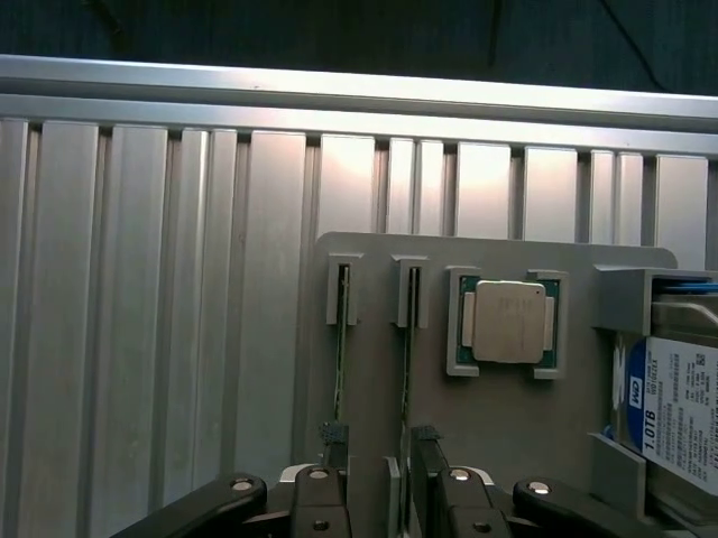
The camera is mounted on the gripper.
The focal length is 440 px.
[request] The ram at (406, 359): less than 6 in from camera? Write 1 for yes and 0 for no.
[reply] 0
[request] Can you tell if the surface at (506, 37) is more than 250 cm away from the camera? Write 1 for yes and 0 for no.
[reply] 0
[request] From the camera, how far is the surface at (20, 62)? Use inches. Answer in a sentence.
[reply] The distance between the lens and the surface at (20, 62) is 9.8 in.
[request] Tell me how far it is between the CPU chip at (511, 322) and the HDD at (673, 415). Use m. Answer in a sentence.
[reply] As the crow flies, the CPU chip at (511, 322) to the HDD at (673, 415) is 0.081 m.
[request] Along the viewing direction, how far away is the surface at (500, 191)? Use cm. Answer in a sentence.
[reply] The range from the camera to the surface at (500, 191) is 25.6 cm.
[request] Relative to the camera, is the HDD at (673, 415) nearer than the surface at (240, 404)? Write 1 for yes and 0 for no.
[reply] 1
